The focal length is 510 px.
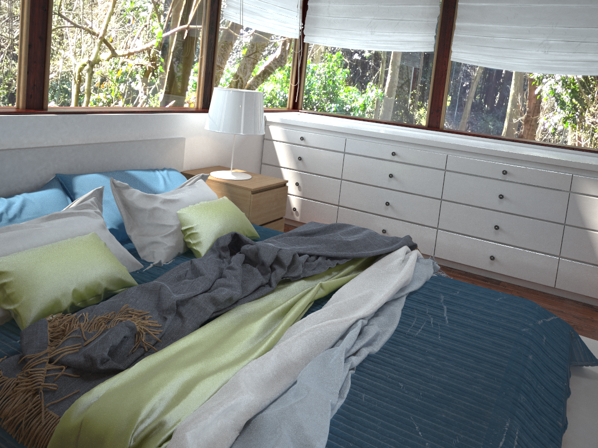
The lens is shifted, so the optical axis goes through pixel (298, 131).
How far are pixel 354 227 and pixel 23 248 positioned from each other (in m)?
1.59

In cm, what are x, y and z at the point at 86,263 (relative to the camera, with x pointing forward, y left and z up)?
(189, 79, -49)

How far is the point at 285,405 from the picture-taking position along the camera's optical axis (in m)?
1.33

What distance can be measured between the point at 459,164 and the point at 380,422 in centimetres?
237

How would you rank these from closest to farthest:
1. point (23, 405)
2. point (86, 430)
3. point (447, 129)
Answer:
point (86, 430), point (23, 405), point (447, 129)

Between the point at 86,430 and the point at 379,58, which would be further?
the point at 379,58

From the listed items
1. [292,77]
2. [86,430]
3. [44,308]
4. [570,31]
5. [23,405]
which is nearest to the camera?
[86,430]

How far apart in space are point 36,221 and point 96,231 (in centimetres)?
24

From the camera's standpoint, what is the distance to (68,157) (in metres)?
2.65

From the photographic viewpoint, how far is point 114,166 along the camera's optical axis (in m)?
2.93

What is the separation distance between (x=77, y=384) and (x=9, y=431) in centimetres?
18

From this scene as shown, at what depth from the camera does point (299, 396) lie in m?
1.36

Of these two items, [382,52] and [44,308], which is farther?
[382,52]

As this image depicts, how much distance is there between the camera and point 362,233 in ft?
8.88

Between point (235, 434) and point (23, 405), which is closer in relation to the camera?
point (235, 434)

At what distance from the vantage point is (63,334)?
1.59 meters

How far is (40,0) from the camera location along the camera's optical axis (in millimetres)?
2586

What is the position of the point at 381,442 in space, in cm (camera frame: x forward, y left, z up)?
(132, -21, -80)

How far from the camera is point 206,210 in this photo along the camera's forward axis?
2597 millimetres

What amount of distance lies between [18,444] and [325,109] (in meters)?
3.78

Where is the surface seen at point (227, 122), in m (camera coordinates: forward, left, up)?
(3.23, 0.45, 0.06)

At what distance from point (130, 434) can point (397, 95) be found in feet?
12.0

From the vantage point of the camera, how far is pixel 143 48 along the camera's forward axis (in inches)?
127
